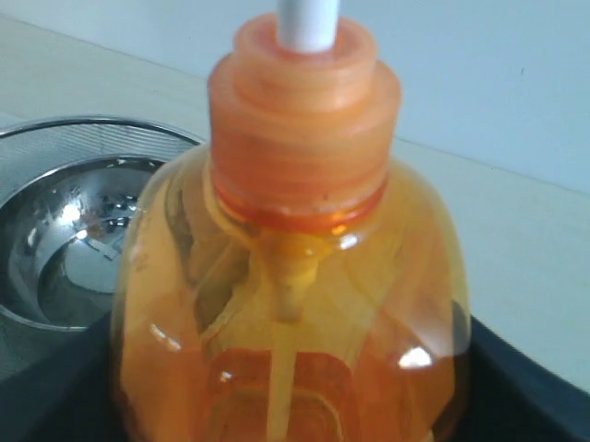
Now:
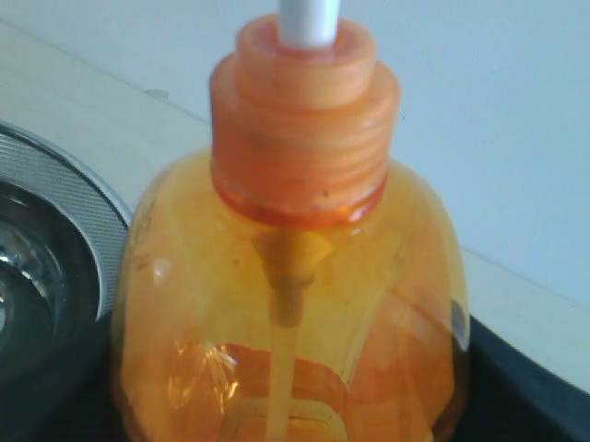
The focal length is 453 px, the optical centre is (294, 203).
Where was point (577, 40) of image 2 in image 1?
out of view
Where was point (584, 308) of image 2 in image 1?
out of view
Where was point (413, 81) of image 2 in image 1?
[520, 30]
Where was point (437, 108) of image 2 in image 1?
[554, 52]
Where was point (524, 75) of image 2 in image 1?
out of view
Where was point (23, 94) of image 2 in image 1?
[189, 117]
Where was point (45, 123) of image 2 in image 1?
[204, 135]
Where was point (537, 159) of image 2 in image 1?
out of view
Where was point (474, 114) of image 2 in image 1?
out of view
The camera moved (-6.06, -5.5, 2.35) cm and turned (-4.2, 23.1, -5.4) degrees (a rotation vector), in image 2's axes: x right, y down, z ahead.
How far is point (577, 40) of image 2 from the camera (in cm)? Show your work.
In image 1: out of view, so can't triangulate
Depth ≈ 33.2 cm
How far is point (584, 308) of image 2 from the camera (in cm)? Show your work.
In image 1: out of view, so can't triangulate
Depth ≈ 49.1 cm
